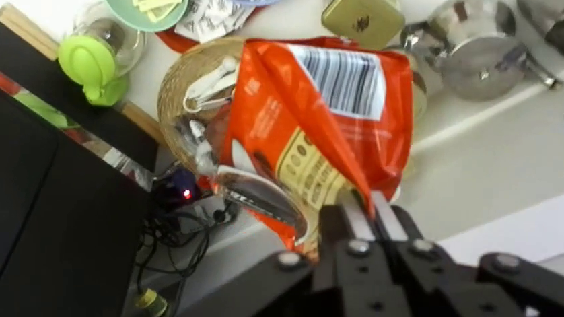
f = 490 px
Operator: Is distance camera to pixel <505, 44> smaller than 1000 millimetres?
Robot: Yes
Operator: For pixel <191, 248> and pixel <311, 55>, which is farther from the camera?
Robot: Pixel <191, 248>
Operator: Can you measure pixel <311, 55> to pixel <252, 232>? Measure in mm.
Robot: 729 millimetres
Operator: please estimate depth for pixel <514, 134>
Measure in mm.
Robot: 659 millimetres
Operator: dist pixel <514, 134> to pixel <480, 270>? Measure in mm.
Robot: 596 millimetres
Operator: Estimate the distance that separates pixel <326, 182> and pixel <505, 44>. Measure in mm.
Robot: 545 millimetres
